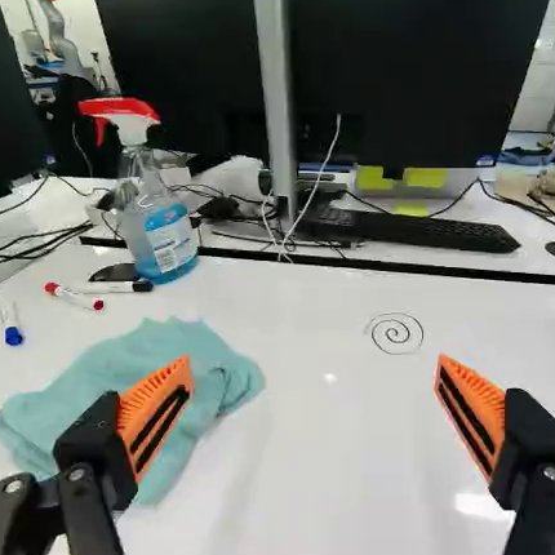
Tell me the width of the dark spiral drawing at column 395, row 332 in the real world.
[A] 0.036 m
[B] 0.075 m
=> [B]
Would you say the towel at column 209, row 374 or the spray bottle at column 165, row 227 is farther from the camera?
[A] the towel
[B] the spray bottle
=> [B]
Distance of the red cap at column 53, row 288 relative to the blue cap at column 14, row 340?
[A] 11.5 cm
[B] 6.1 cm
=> [A]
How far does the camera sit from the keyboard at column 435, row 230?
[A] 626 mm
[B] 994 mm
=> [A]
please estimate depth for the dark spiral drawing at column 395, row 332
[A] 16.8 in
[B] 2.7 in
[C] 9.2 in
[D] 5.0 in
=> [A]
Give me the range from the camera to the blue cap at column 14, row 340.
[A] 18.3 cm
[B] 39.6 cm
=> [B]
